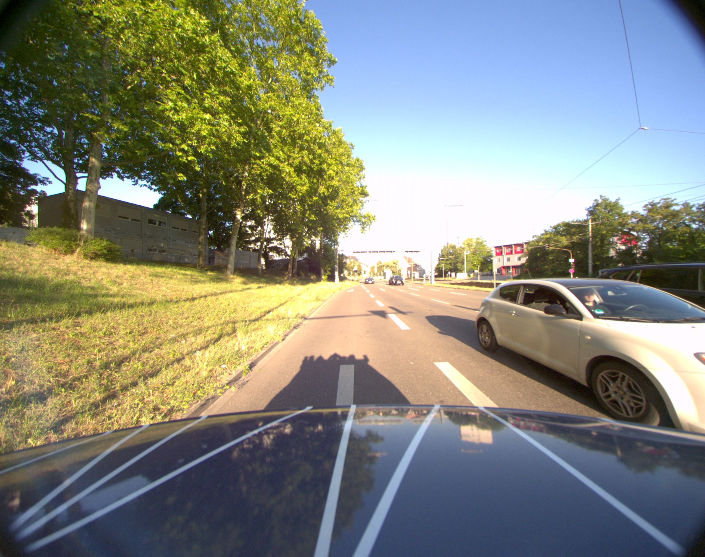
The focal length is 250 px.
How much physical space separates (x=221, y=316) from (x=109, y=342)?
384 cm

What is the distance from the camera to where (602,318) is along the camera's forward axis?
3.89 m

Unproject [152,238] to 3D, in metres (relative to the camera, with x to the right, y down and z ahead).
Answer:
(-21.04, -4.48, 25.89)

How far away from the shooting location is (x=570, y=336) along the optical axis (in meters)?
3.03

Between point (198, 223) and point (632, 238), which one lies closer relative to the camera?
point (198, 223)

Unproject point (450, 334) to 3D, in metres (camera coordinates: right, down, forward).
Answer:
(2.72, 1.51, 6.96)

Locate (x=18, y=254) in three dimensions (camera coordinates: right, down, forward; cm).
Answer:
(-1161, -92, 857)

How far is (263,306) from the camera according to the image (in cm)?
1262

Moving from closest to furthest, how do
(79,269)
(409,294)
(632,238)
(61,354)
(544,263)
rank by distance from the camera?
(61,354) < (79,269) < (409,294) < (632,238) < (544,263)

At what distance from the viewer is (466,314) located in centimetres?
1013

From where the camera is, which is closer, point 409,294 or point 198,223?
point 409,294

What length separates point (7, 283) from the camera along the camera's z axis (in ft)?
20.5

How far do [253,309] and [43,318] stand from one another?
5948 mm

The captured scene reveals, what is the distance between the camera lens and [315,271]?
58409 millimetres

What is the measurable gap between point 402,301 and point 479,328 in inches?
437

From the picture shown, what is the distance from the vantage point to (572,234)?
49574 millimetres

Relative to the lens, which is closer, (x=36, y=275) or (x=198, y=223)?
(x=36, y=275)

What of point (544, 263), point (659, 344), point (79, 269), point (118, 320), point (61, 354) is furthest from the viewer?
point (544, 263)

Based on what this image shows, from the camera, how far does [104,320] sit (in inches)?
230

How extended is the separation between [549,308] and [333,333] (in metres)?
5.27

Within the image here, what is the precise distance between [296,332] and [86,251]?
34.0 ft

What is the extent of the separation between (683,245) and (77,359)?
52.9 m

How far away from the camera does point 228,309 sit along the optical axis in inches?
399
